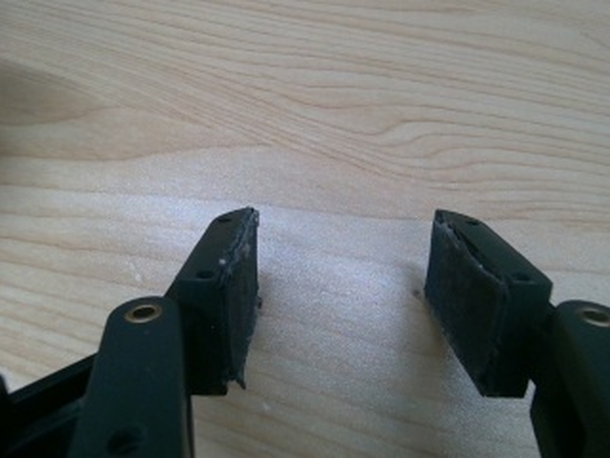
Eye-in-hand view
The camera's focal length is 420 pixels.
Seen from the camera, pixel [16, 147] lies at a depth of 133 mm.
Relative to pixel [60, 237], the wooden counter @ [384, 115] is further back by 23 mm.
In the real scene, pixel [229, 98] and pixel [525, 212] are separated by 102 mm, point to point.
The extra depth of pixel [353, 81] over pixel [222, 306] is 80 mm.
The estimated depth of pixel [75, 79] from the camera is 149 mm.
Of pixel [229, 98] and pixel [525, 212], the one sitting further away is pixel [229, 98].
From the wooden counter @ [384, 115] to pixel [60, 237] it is 107 mm.
